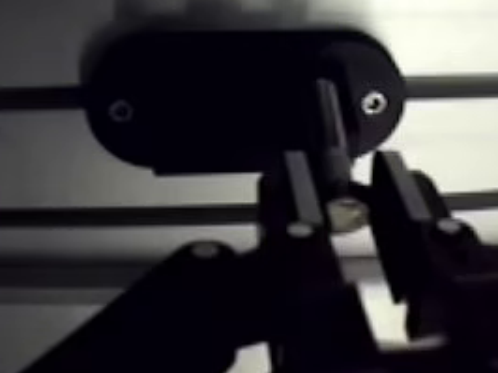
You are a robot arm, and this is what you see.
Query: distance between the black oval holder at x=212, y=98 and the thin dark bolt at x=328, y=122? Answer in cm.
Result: 4.7cm.
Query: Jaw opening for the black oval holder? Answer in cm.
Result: 4.5cm.
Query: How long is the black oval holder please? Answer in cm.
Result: 10.4cm.
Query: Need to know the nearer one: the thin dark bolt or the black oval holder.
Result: The thin dark bolt.
